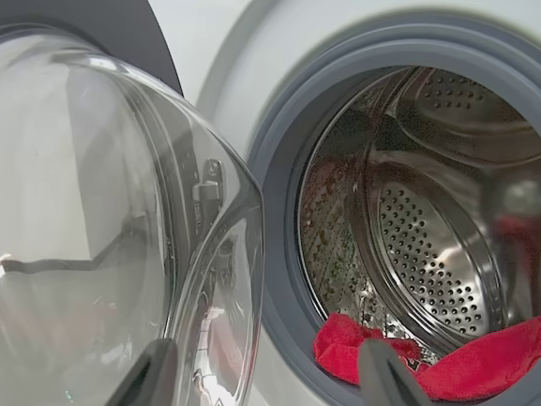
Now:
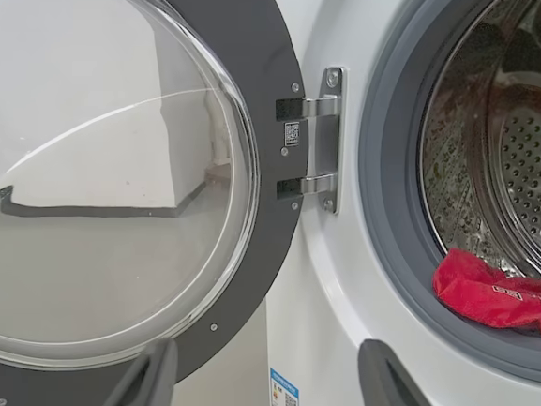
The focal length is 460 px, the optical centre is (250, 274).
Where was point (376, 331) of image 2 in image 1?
[264, 398]
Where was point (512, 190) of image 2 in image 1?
[392, 253]
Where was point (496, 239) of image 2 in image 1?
[381, 296]
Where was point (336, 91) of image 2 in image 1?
[216, 178]
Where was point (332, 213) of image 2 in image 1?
[223, 283]
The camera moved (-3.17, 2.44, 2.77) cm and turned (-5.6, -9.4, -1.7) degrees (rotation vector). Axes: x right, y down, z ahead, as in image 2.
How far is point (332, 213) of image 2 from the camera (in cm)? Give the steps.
Match in image 1: (223, 283)
Lens distortion: small
With the camera's turn undone = (223, 283) rotated by (5.6, 9.4, 1.7) degrees = (299, 238)
Disparity in x = 299 − 332 = -33 px
Pixels from centre = 299 − 250 = 49 px
Depth = (focal length × move right − pixels from centre × move ahead) ÷ disparity = (460 × (-3.17) − 49 × 2.77) ÷ (-33) = (-1458.2 − 135.73) ÷ (-33) = -1593.93 ÷ (-33) = 48.3 cm
